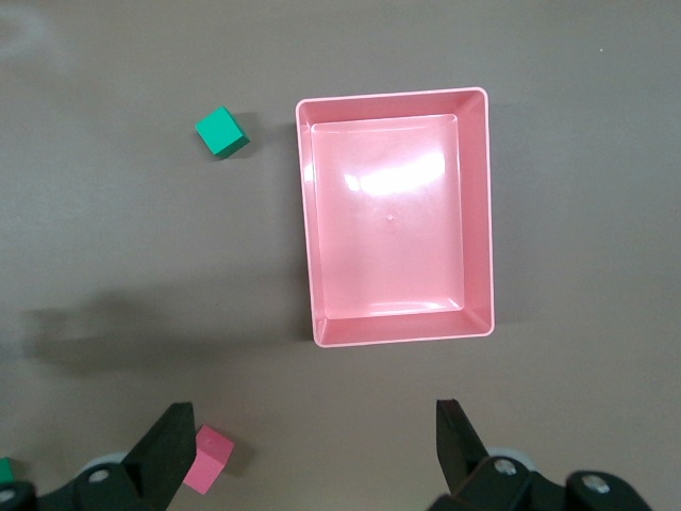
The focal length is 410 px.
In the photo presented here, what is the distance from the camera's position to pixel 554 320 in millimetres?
646

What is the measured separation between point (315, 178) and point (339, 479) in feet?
1.621

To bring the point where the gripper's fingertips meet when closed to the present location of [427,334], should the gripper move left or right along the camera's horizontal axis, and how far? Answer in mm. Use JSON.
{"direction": "right", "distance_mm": 127}

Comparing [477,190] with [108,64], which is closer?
[477,190]

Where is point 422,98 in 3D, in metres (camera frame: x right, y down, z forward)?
(0.104, -0.206, 0.533)

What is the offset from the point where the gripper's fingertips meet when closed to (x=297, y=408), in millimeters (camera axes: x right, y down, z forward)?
(-63, 185, 503)

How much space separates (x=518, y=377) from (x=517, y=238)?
22.3cm

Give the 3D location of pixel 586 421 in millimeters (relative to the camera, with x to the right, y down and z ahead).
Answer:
(398, 267, 666)

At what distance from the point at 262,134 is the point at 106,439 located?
1.830ft

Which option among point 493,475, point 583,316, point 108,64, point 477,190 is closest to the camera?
point 493,475

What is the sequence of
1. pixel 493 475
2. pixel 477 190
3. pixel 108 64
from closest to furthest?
pixel 493 475
pixel 477 190
pixel 108 64

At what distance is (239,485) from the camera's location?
684 millimetres

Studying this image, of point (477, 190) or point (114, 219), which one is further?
point (114, 219)

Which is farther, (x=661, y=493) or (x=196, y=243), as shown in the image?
(x=661, y=493)

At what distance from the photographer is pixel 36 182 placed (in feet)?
2.048

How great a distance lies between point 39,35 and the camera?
0.598 m

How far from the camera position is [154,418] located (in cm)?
67.0

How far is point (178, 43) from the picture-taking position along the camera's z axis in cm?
59.8

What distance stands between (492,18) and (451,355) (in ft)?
1.664

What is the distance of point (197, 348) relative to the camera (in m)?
0.655

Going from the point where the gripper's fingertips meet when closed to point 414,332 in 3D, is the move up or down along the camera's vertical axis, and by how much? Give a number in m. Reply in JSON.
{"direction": "down", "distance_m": 0.045}

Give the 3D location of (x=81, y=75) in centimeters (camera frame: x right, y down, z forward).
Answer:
(-38.8, -27.0, 60.5)

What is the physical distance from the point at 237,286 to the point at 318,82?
0.332m

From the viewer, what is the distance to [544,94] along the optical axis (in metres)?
0.604

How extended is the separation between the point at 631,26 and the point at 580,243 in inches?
12.58

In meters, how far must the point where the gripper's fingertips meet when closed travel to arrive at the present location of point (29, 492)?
0.092

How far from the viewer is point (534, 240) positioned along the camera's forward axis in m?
0.630
